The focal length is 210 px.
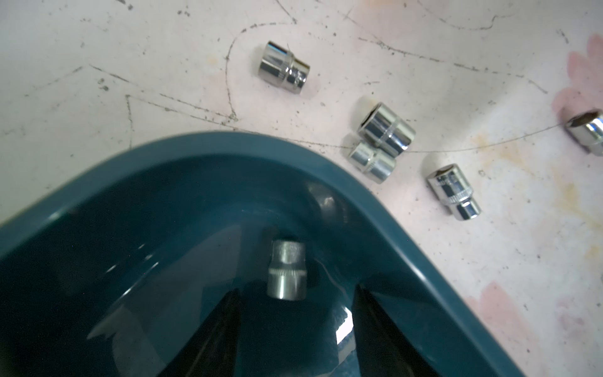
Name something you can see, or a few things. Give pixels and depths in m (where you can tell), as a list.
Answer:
- lone socket [287, 272]: 0.096 m
- storage box [229, 143]

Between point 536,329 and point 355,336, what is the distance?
131 mm

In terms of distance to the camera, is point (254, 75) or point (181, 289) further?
point (254, 75)

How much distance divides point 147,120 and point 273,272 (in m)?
0.10

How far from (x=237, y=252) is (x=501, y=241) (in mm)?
165

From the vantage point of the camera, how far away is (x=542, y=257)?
0.459ft

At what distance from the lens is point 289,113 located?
125mm

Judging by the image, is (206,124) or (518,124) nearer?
(206,124)

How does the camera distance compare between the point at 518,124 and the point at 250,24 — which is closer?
the point at 250,24

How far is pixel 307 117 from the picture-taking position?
12.7cm

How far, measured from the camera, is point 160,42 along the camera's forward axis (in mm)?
119

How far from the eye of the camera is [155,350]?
0.310 ft

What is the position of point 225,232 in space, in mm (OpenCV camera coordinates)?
(-36, 23, 106)

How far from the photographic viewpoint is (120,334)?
9.3 cm

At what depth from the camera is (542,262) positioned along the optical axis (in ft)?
0.46

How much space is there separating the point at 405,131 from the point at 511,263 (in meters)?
0.11

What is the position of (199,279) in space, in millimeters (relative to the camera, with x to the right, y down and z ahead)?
(-47, 43, 101)

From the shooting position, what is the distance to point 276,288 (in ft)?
0.31
